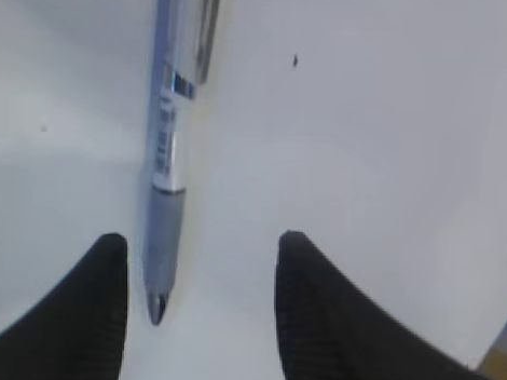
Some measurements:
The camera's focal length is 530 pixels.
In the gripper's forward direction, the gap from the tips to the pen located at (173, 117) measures fifty-eight millimetres.
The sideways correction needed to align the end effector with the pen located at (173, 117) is nine millimetres to the left.
